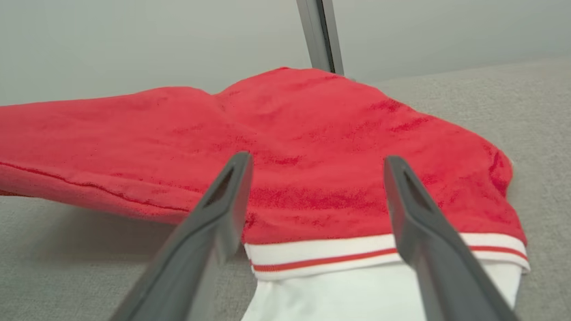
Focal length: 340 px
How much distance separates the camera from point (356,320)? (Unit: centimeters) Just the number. 17.1
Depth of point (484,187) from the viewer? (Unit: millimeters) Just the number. 198
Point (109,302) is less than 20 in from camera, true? yes
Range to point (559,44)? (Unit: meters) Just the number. 0.540
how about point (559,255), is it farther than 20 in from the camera no
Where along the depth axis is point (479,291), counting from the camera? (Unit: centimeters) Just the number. 6.1
